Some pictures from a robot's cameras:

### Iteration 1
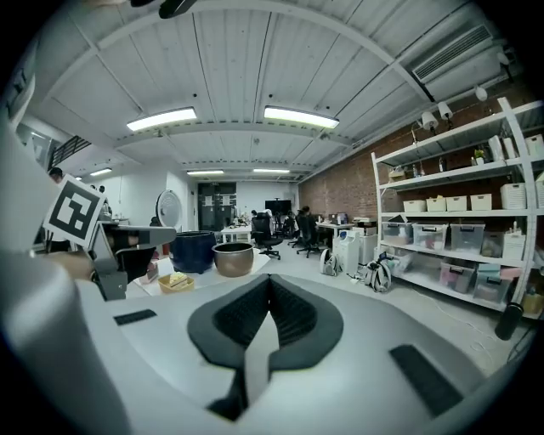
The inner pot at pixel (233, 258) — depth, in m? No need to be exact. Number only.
0.6

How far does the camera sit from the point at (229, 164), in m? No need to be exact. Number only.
4.1


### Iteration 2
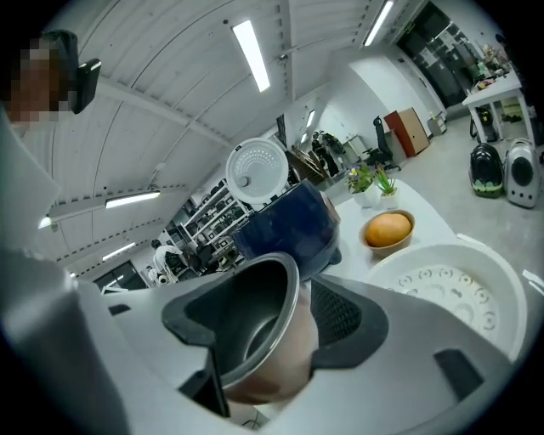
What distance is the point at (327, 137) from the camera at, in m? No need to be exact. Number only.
3.5

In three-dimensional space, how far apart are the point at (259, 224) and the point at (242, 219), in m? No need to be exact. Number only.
2.9

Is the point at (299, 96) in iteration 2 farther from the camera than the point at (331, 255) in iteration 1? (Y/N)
Y


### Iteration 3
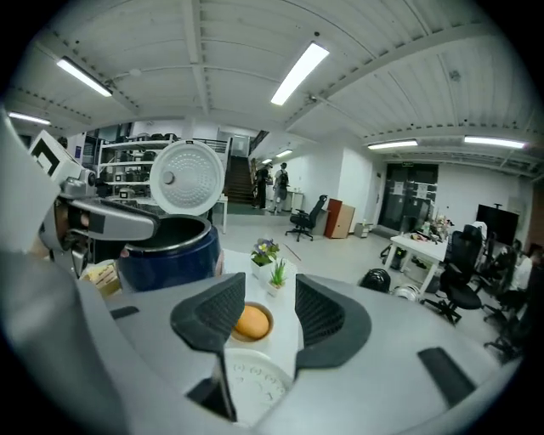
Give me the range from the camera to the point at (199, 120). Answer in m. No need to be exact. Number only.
2.4

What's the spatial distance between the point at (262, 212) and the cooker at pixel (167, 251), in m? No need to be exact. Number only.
3.9

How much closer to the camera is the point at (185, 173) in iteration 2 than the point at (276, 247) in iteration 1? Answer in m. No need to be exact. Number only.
1.0

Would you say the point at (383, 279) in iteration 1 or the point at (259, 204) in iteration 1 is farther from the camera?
point at (259, 204) in iteration 1

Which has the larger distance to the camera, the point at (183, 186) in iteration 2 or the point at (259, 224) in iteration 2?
point at (183, 186) in iteration 2

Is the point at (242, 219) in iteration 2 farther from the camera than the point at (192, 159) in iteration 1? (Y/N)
N

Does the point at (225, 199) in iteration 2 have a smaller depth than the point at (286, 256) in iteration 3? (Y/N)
N

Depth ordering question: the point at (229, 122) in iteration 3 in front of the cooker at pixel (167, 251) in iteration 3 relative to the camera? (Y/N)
N

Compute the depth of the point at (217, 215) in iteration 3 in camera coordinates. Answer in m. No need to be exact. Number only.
3.2

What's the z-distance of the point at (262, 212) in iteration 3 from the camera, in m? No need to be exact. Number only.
4.1

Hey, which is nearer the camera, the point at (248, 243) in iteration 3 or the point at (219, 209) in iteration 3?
point at (248, 243) in iteration 3

